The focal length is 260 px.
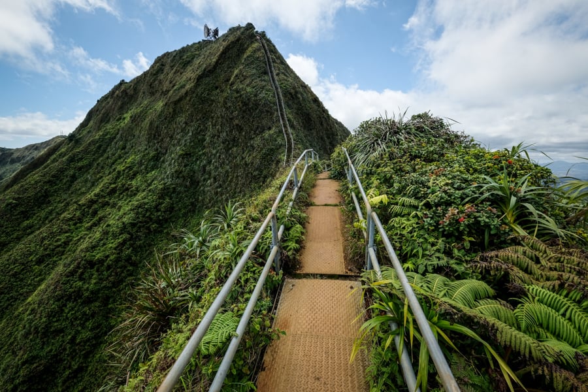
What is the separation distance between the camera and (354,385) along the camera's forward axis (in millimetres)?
1982

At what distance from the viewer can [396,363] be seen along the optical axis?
1.85 metres

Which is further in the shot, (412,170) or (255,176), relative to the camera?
(255,176)

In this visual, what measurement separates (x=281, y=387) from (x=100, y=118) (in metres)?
45.8

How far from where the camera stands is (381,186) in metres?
4.77

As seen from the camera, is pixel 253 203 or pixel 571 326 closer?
pixel 571 326

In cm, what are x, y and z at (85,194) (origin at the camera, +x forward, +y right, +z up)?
(2314, -1894, 15)

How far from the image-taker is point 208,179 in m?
19.1

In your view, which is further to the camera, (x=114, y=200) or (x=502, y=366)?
(x=114, y=200)

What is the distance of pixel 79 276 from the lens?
42.0ft

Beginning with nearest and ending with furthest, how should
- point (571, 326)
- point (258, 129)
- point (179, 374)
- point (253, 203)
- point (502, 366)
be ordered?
point (179, 374)
point (502, 366)
point (571, 326)
point (253, 203)
point (258, 129)

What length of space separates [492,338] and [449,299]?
0.99 ft

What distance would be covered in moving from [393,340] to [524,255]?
1548 millimetres

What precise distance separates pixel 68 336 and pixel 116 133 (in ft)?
84.7

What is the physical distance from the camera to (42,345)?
1031 centimetres

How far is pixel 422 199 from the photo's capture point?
374 cm

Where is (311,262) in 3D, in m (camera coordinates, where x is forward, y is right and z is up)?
(3.60, 0.25, -0.95)

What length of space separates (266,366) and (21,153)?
110m

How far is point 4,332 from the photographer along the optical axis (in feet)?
38.8

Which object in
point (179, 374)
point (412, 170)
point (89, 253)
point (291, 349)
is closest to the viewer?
point (179, 374)

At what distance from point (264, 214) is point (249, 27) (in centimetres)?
2852

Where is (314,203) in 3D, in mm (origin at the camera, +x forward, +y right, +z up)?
(5672, 458, -167)

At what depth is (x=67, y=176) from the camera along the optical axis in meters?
25.7
